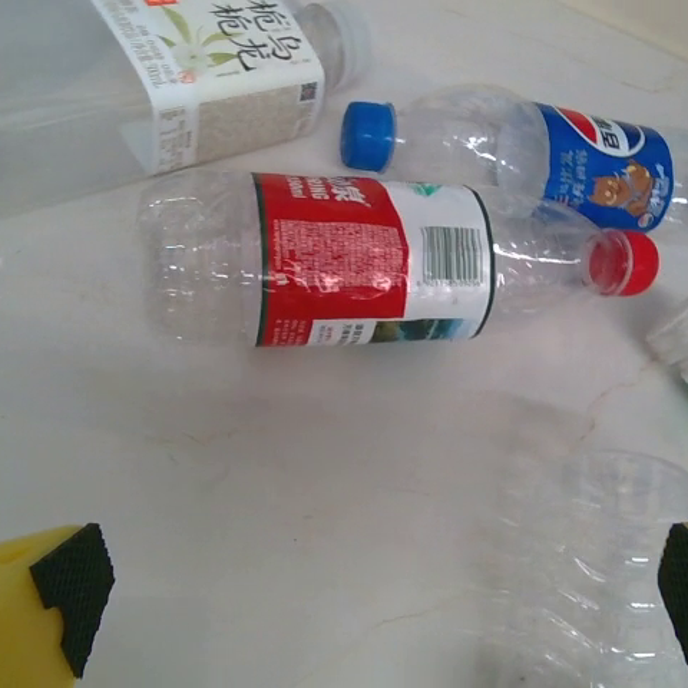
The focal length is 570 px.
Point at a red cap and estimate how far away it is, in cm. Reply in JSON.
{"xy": [624, 261], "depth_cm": 25.9}
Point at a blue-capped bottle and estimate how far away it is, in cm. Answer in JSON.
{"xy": [627, 175], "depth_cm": 27.9}
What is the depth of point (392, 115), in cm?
25.2
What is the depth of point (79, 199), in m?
0.232
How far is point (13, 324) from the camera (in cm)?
20.2
